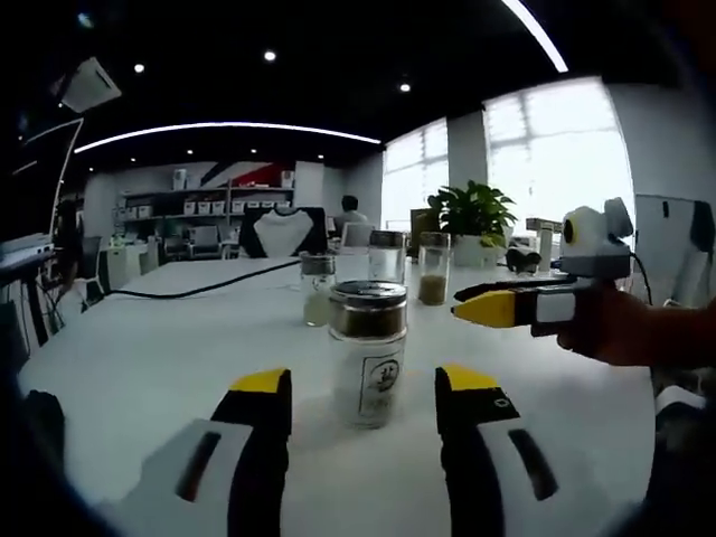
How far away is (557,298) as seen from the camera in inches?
5.06

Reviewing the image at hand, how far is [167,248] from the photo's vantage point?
116.04 inches

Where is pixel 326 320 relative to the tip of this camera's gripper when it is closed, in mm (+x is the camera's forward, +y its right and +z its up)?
(175, -50, -17)

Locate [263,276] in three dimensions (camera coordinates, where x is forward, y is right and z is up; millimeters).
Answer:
(592, -275, -23)

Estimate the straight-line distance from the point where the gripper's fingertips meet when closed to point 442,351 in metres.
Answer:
0.142

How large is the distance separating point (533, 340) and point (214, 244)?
437.4 cm

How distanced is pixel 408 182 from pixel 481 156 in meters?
1.507

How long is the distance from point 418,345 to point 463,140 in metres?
3.156

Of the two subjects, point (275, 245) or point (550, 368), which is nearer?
point (550, 368)

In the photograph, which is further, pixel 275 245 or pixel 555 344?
pixel 275 245

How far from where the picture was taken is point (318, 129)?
333.0cm

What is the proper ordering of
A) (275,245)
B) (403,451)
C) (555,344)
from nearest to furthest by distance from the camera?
(403,451) → (555,344) → (275,245)

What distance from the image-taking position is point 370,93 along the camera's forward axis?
9.052 feet

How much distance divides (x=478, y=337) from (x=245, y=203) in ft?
16.732

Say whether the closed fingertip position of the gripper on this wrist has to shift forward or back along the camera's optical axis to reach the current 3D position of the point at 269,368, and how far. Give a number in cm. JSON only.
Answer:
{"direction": "forward", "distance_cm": 6.3}

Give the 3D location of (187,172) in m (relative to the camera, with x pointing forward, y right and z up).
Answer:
(3.756, -3.907, 2.083)

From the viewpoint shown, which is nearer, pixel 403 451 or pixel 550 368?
pixel 403 451

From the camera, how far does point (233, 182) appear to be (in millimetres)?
4296

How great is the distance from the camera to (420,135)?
133.04 inches

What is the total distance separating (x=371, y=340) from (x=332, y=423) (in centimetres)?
7.0

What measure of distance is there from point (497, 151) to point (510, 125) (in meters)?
0.386

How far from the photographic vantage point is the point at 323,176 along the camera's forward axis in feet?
17.036

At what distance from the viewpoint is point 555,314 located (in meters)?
0.129

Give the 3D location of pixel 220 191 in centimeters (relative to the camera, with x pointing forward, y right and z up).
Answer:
(412.0, -306.1, 160.8)

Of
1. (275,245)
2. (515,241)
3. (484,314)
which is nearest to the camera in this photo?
(484,314)

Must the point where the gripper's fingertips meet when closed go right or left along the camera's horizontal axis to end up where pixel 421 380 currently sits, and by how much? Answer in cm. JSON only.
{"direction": "right", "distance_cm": 4.9}

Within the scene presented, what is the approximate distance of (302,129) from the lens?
3.249m
